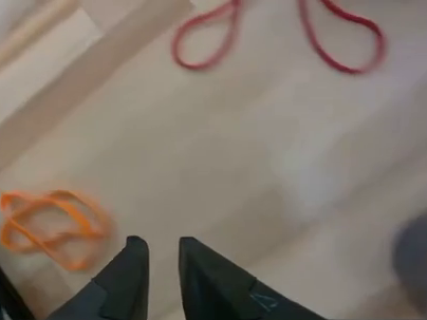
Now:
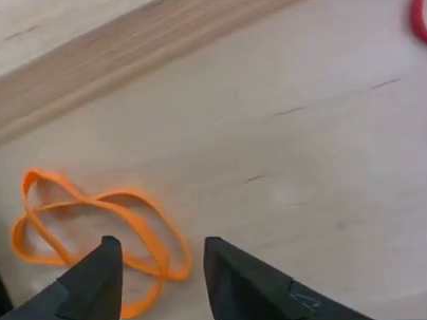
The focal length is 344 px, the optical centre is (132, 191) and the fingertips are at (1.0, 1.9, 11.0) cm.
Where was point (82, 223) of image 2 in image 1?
[39, 217]
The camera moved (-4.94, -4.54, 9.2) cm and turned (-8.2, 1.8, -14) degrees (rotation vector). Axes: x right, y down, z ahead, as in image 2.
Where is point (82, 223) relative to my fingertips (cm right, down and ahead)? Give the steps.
In image 1: (39, 217)
Lens distortion: small
With the camera's turn undone = (39, 217) rotated by (8.2, -1.8, 14) degrees = (29, 143)
Disparity in y = 143 - 223 = -80 px
Pixels from centre = 143 - 191 = -48 px
Depth = (focal length * move down - pixels from centre * move ahead) / disparity = (344 * (-4.54) - (-48) * 9.2) / (-80) = (-1561.76 - (-441.6)) / (-80) = -1120.16 / (-80) = 14.0 cm
Right of the camera = (x - centre x) * depth / focal length = (82 - 132) * 14.0 / 344 = -2.0 cm
Down from the camera = (y - centre y) * depth / focal length = (223 - 191) * 14.0 / 344 = 1.3 cm
From the fingertips = (right, down, depth) - fingertips = (-2.0, 1.3, 14.0) - (1.0, 1.9, 11.0) = (-3.0, -0.6, 3.0) cm
Between the fingers? no
